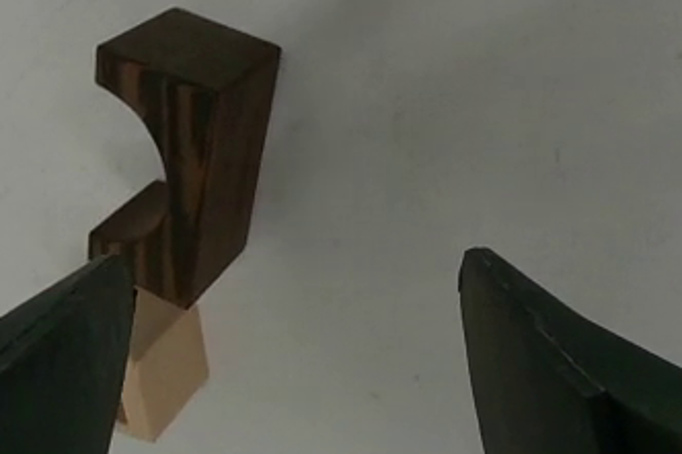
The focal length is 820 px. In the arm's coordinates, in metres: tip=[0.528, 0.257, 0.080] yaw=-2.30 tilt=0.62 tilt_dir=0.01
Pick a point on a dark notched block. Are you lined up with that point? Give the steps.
Dark notched block: at (194, 74)
Spot straight below the gripper: (392, 167)
Offset right in the image ≈ -0.031 m
Offset up in the image ≈ 0.027 m
Image right, in the arm's axes = (cos(yaw), sin(yaw)) = (cos(-2.30), sin(-2.30)) = (-0.666, -0.746)
Image up, in the arm's axes = (-sin(yaw), cos(yaw)) = (0.746, -0.666)
Move = offset right * image right + offset up * image up = -0.031 * (-0.666, -0.746) + 0.027 * (0.746, -0.666) = (0.041, 0.005) m
Target = tip + move = (0.528, 0.257) + (0.041, 0.005) = (0.569, 0.262) m
Distance to move = sqrt(0.041^2 + 0.005^2) = 0.041 m
Lined up (within 0.02 m)? 0.041 >= 0.02, so no
